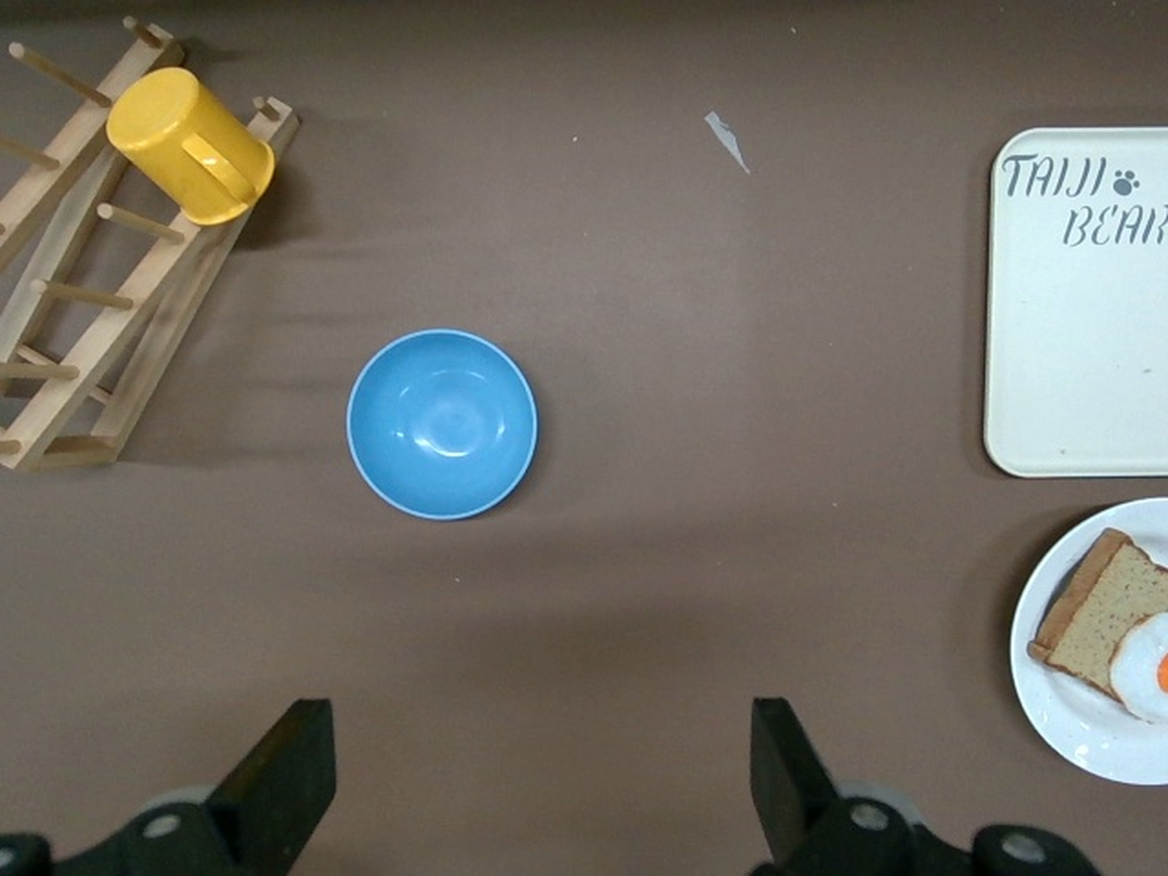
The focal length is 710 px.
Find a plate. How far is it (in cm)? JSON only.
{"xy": [1077, 351], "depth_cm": 54.4}
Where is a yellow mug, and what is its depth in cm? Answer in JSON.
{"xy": [168, 123], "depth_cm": 42.1}
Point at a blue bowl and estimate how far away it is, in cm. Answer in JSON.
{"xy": [444, 427], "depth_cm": 53.6}
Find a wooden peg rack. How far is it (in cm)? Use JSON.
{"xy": [135, 329], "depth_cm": 48.3}
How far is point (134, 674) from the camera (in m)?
0.560
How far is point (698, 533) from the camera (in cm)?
55.4
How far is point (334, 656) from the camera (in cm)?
55.9
